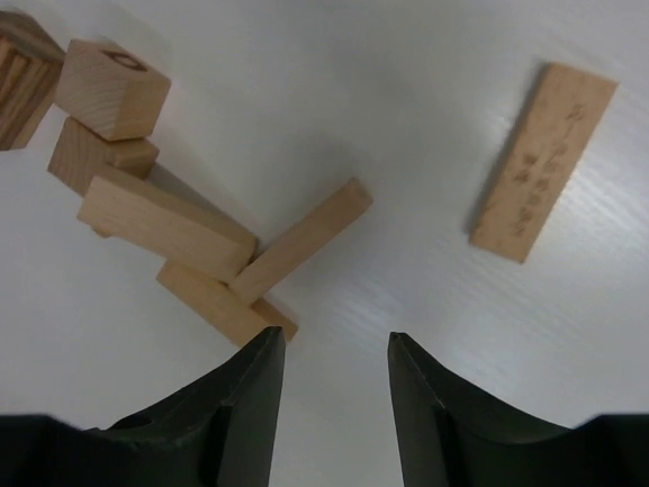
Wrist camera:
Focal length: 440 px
(1) If you measured the block at (571, 100) with a tape, what would you get along its longest side (metres)? Round it. Reply in plain English.
Solution: Judging from the image, the block at (571, 100) is about 0.07 meters long.
(2) Compute the depth of the block at (571, 100) in camera coordinates. Give it in metres. Round it. Reply in plain English.
Solution: In camera coordinates, the block at (571, 100) has a depth of 0.16 meters.
